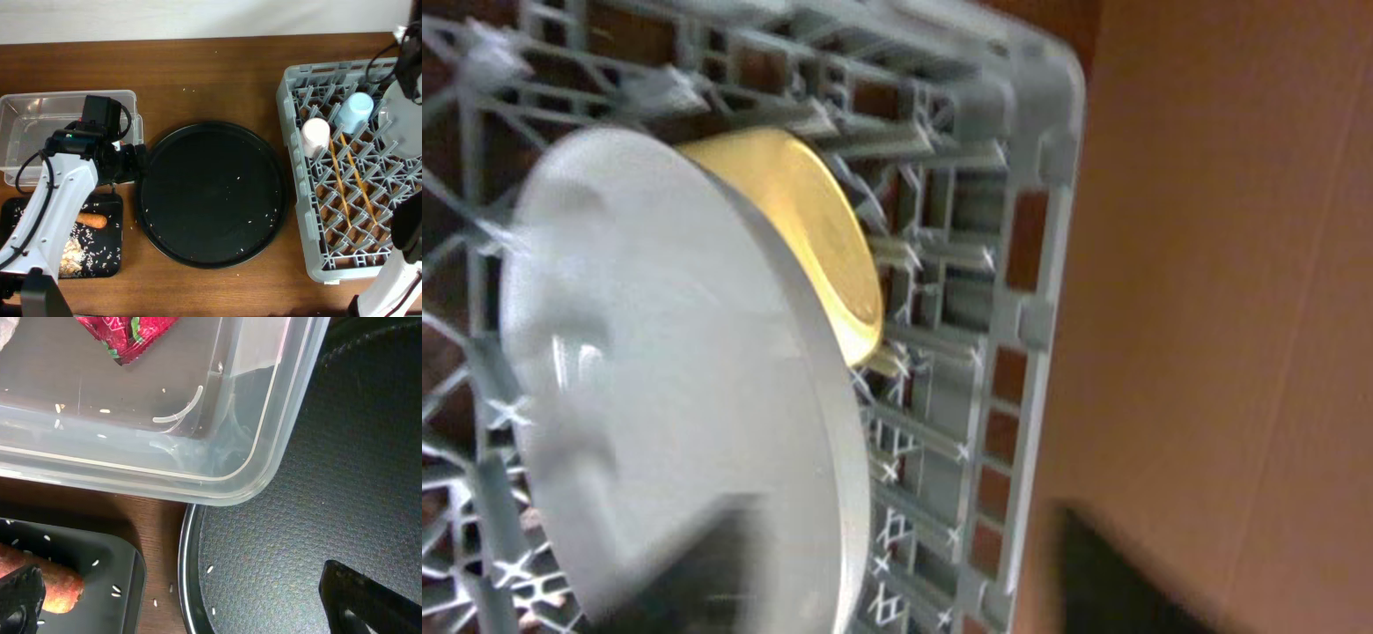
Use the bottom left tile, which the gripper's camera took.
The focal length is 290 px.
> The red wrapper at (127, 333) sits on which side of the fingers, left or right?
Pretty sure it's left.
> How far do I need to slide sideways to line up with the small black tray at (114, 555)?
Maybe 5.1 centimetres to the left.
> If the end effector travels 5 centimetres straight along where it's pointed, does it stop short of the small black tray at (114, 555)? Reply YES or NO.
YES
